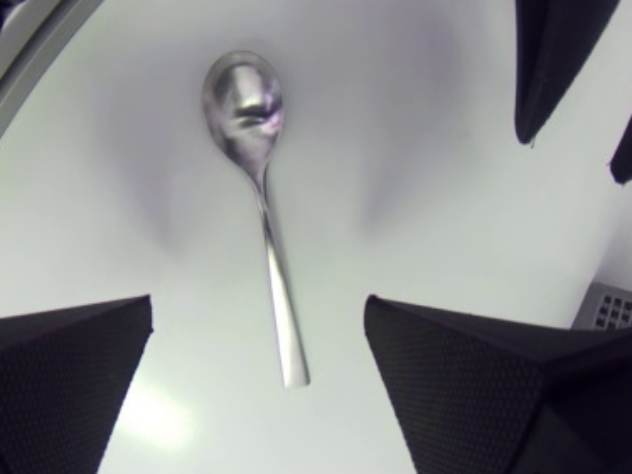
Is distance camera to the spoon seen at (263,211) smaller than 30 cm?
Yes.
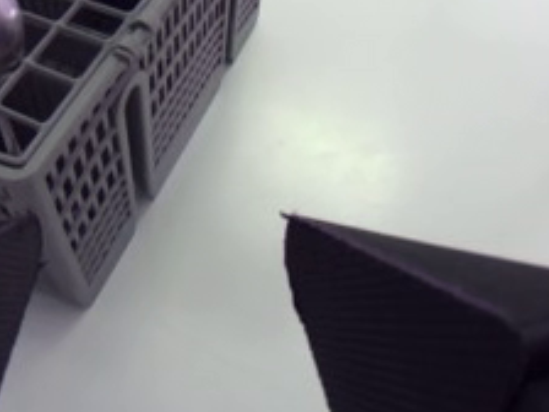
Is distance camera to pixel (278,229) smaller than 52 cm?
Yes.
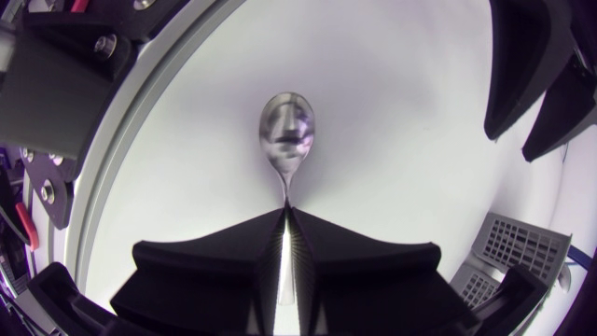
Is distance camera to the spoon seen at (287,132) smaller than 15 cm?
Yes.
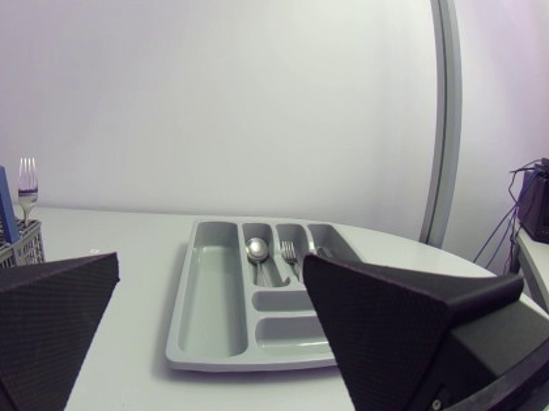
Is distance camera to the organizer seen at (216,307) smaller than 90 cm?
Yes.
